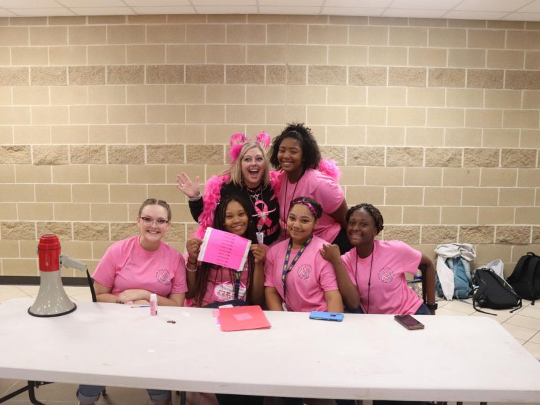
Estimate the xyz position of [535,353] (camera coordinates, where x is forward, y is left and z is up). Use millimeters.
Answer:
(2990, -1888, -1072)

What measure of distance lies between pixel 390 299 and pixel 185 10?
349 cm

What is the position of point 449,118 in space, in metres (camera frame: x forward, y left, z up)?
(4.44, -1.89, 0.88)

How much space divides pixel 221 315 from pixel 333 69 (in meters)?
3.30

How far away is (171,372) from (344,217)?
5.06ft

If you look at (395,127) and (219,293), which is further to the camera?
(395,127)

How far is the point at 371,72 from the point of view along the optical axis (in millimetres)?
4374

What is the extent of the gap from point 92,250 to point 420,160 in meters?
3.66

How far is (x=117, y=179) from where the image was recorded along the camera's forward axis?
4568mm

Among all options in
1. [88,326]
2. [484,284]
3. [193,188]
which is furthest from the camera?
[484,284]

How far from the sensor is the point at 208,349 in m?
1.46

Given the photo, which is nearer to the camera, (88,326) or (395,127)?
(88,326)

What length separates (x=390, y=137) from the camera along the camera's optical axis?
4.45m

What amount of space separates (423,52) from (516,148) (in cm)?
142

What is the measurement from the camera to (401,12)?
13.7 feet

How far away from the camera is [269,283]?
212 centimetres

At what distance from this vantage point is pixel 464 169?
4.49 meters

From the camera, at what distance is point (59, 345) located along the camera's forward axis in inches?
58.1

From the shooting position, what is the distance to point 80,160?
15.0 ft

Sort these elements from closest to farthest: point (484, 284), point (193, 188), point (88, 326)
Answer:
point (88, 326), point (193, 188), point (484, 284)

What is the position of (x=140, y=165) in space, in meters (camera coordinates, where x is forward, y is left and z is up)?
(4.53, 1.38, 0.39)

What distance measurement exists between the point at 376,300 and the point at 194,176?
2.89 m
